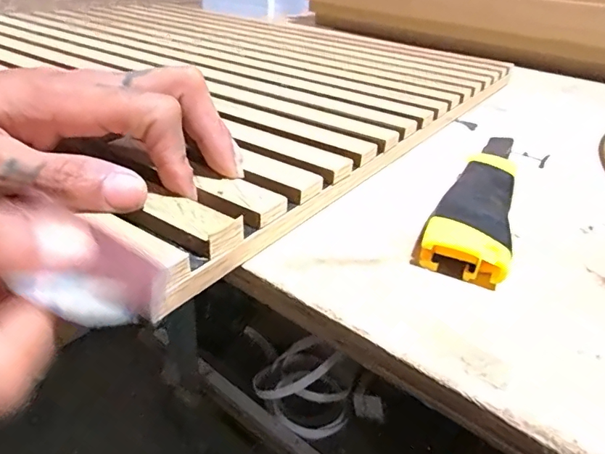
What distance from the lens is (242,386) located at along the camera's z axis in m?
0.934

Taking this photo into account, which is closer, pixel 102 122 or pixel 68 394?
pixel 102 122

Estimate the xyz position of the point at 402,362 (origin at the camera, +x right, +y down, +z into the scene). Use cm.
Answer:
(3.7, 5.0, 17.1)

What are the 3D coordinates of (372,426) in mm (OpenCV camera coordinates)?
(127, 361, 850)

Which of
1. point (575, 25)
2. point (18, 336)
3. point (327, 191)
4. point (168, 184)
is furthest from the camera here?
point (575, 25)

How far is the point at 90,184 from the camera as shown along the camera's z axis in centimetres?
19.7

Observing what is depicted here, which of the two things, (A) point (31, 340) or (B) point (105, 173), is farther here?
(B) point (105, 173)

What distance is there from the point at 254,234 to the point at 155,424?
2.809ft

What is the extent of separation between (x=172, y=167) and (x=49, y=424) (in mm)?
884

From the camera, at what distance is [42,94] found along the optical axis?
0.193 m

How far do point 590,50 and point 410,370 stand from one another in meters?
0.577

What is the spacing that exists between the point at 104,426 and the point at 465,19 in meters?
0.952

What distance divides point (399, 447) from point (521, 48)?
667 millimetres

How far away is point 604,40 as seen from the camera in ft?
1.814

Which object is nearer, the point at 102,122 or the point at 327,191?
the point at 102,122

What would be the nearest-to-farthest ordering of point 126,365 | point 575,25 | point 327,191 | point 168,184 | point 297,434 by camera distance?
point 168,184 < point 327,191 < point 575,25 < point 297,434 < point 126,365

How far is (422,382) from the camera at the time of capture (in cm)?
16.8

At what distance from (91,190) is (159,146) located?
0.035 m

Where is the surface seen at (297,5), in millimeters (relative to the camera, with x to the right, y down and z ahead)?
(-17, -792, 1673)

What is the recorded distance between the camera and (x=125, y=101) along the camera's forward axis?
0.200 meters

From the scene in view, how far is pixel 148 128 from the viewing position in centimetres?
20.5

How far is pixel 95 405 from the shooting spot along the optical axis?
0.921 m

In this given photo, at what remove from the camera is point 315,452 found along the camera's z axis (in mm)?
816
